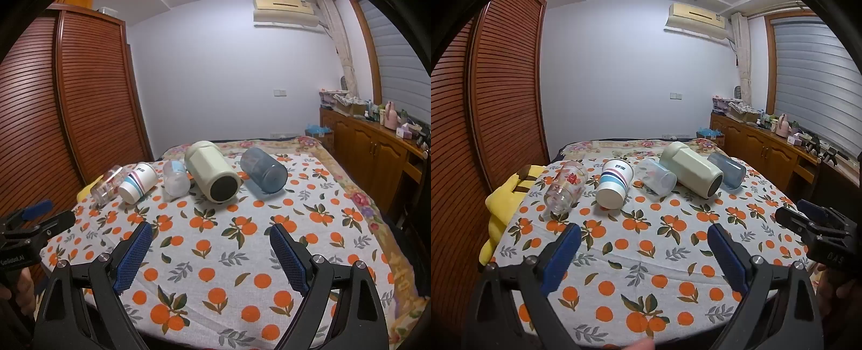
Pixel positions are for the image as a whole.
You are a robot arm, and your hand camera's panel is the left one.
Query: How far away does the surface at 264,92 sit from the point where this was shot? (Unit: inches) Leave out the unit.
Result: 73.4
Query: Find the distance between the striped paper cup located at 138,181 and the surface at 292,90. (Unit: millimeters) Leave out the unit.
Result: 2214
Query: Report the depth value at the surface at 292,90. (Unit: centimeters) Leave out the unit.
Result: 177.0
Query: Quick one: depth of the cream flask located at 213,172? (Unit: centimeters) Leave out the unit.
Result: 28.0
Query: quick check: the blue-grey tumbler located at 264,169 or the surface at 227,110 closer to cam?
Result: blue-grey tumbler located at 264,169
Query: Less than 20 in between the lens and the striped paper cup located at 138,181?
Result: Yes
